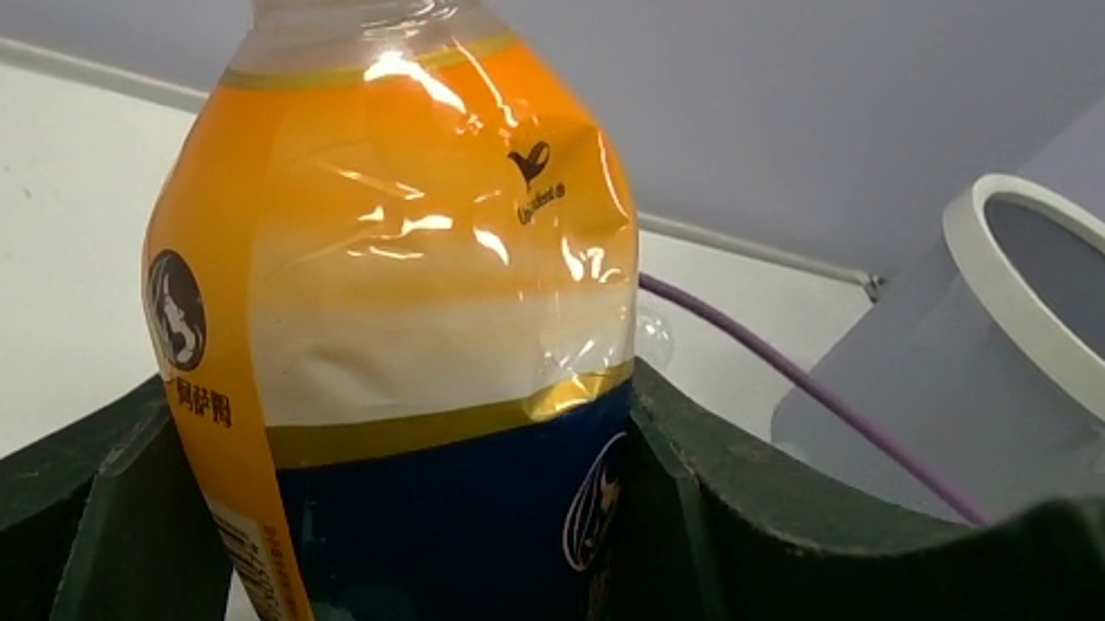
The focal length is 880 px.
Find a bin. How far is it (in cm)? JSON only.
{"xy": [897, 384], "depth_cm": 67.8}
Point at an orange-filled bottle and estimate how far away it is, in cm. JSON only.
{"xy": [386, 283], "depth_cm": 8.2}
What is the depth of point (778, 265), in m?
1.011
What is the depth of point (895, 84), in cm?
87.9
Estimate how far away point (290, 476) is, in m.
0.088
